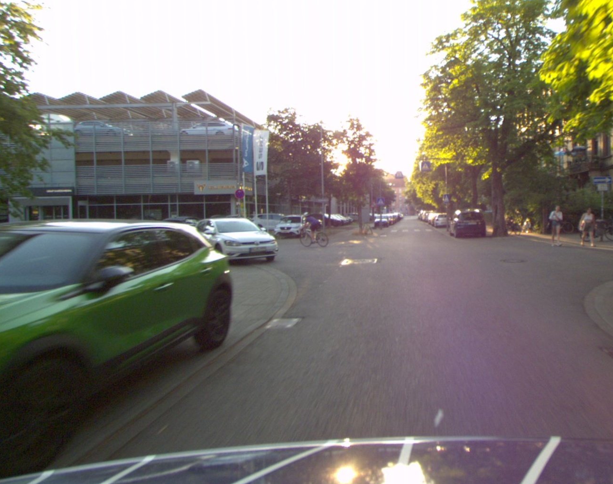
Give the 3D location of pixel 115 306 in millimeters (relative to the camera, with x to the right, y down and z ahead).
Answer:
(-1457, 508, 3985)

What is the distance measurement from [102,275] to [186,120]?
3859 centimetres

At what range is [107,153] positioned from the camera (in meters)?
43.4

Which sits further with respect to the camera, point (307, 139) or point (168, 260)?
point (307, 139)

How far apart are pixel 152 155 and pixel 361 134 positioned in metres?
20.2

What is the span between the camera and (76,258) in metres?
4.02

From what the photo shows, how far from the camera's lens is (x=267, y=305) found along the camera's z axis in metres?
8.69

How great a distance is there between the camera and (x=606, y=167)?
27.8 metres

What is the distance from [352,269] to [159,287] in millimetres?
8224

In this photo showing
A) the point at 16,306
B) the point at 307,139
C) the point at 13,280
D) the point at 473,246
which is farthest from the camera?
the point at 307,139

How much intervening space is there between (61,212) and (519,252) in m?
33.8

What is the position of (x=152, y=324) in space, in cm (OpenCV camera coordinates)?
(-129, 73, 434)

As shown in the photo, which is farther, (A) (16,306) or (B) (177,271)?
(B) (177,271)

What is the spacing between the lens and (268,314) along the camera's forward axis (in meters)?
7.94

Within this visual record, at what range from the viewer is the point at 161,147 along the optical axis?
36571mm

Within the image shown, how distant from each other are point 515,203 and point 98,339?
3008cm

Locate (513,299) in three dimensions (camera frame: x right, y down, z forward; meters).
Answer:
(3.80, 1.09, 7.34)

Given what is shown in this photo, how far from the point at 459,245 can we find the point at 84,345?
17651mm

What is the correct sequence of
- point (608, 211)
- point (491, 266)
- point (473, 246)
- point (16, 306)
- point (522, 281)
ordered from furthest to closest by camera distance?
point (608, 211) → point (473, 246) → point (491, 266) → point (522, 281) → point (16, 306)

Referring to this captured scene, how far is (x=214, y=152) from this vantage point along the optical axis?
41.1 meters

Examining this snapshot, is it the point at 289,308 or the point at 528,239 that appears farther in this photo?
the point at 528,239

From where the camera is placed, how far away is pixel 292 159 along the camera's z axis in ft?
110

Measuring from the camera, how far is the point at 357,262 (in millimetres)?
13888
